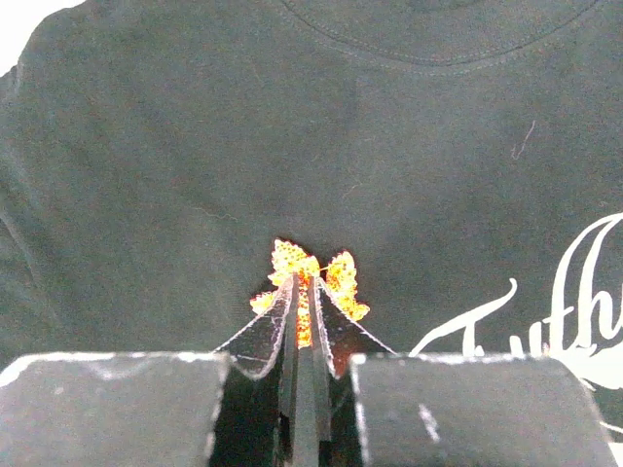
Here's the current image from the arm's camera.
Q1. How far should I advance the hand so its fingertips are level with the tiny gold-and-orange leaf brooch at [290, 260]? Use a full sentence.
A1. Looking down the gripper's axis, the fingertips are behind the tiny gold-and-orange leaf brooch at [290, 260] by 1.2 centimeters.

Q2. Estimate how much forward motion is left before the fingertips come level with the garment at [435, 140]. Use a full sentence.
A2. Looking down the gripper's axis, the fingertips are behind the garment at [435, 140] by 4.5 centimeters.

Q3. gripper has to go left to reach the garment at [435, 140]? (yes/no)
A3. no

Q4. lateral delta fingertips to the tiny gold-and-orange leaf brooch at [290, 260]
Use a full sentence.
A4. Centering the tool tip on the tiny gold-and-orange leaf brooch at [290, 260] calls for a sideways translation of 0.6 centimeters left.

